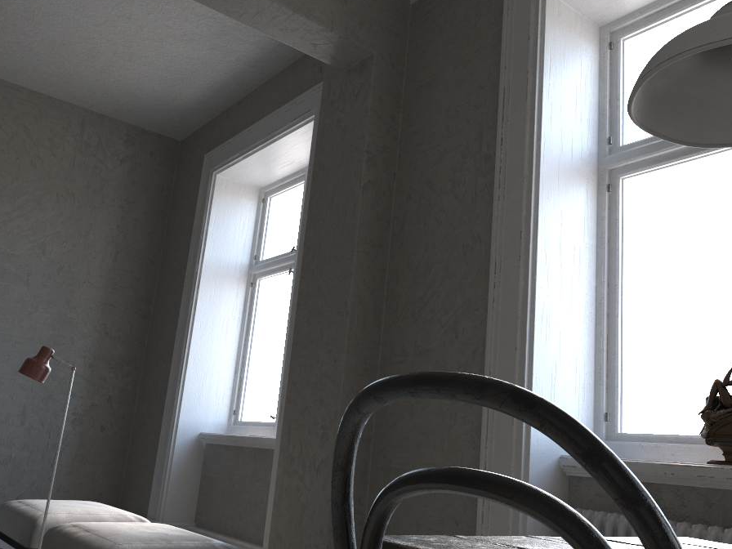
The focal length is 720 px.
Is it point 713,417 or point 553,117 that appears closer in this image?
point 713,417

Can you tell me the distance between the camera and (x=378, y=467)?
3.16 metres

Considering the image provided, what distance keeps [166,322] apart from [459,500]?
3422 mm

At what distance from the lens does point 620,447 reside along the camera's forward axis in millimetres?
2649

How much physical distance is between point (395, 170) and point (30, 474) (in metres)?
3.54

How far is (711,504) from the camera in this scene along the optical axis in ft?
7.17

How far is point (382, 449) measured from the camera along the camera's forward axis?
3.17 meters

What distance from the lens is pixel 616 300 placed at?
112 inches

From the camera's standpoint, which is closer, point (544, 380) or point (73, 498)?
point (544, 380)

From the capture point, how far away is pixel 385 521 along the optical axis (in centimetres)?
73

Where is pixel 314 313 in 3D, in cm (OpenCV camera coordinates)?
(-25, 19, 349)

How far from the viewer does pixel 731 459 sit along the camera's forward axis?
2.18 m

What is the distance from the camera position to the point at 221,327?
525cm

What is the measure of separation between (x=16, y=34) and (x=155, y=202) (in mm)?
1647

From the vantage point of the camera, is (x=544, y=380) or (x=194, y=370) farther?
(x=194, y=370)

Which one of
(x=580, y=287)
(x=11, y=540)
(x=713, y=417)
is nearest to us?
(x=713, y=417)

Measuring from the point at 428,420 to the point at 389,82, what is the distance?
1687 millimetres

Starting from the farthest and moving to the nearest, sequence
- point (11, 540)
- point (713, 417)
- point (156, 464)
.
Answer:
point (156, 464), point (11, 540), point (713, 417)

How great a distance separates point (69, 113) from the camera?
18.7 ft

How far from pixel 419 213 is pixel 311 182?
74 centimetres

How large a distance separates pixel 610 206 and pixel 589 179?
0.14 metres

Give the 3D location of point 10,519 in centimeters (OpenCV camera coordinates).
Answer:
(-175, 121, 362)

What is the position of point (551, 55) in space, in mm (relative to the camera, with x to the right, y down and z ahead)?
(753, -893, 2925)
